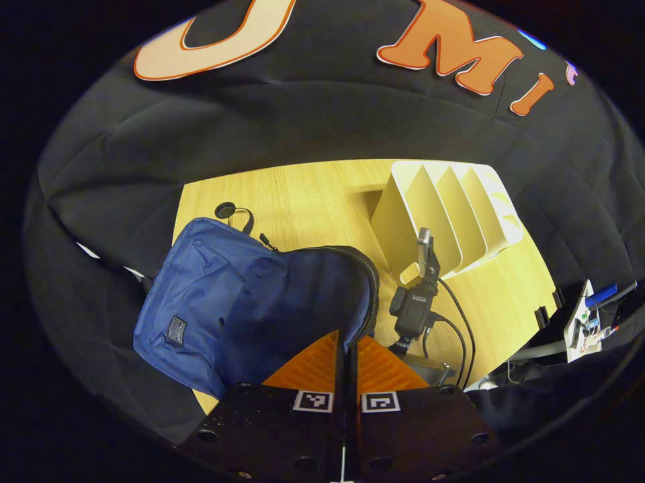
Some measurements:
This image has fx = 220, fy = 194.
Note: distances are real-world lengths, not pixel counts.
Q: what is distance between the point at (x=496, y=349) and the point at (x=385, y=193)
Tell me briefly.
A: Around 0.575m.
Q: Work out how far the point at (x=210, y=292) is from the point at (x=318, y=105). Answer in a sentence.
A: I get 0.469m.
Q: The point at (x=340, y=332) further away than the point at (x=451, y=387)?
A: Yes.
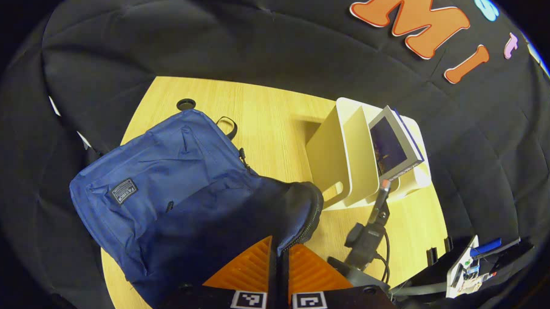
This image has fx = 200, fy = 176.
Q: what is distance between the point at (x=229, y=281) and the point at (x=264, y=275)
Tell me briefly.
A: Around 0.020m.
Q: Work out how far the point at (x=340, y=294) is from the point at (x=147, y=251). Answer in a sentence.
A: I get 0.305m.
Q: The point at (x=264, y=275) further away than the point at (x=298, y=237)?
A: No.
